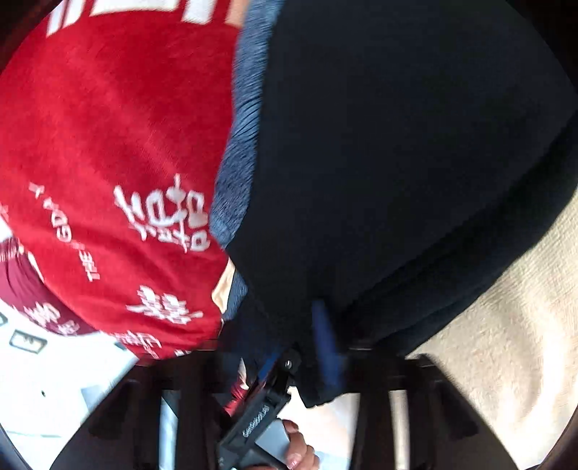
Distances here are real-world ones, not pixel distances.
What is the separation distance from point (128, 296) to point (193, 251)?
0.274 metres

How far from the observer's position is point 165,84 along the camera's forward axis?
0.489 ft

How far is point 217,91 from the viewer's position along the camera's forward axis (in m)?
0.183

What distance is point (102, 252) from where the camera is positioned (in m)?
0.335

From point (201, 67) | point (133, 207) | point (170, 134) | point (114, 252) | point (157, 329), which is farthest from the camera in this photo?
point (157, 329)

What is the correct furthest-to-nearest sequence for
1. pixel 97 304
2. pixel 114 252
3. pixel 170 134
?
1. pixel 97 304
2. pixel 114 252
3. pixel 170 134

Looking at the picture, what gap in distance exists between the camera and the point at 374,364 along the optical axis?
0.069 metres

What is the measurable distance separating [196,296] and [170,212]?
0.914 feet

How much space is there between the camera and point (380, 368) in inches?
2.60

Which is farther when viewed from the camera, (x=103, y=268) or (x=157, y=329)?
(x=157, y=329)

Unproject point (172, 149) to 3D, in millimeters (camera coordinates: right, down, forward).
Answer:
(-124, -107, 211)

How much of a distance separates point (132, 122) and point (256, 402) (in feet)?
0.895

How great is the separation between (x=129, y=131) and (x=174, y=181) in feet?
0.293

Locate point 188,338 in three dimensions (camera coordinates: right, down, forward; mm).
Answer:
(-335, 329, 682)

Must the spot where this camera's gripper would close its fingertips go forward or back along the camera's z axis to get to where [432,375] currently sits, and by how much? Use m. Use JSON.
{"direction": "back", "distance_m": 0.074}

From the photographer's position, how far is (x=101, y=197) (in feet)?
0.740

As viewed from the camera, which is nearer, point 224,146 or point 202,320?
point 224,146

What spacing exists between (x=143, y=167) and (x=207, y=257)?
0.724 ft

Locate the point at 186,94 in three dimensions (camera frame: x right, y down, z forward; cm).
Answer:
(-9.7, -15.1, 16.9)

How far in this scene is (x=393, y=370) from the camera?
6.4cm

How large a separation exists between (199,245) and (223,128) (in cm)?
20.3

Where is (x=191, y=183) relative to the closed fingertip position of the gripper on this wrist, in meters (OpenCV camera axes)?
(-0.117, -0.116, 0.129)

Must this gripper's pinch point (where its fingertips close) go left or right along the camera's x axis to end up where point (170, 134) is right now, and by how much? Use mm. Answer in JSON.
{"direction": "left", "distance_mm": 123}

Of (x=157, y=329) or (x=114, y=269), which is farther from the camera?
(x=157, y=329)

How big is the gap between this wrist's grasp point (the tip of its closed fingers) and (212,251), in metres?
0.289

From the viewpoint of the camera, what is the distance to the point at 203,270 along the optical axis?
0.430 metres

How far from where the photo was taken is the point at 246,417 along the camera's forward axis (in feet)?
0.381
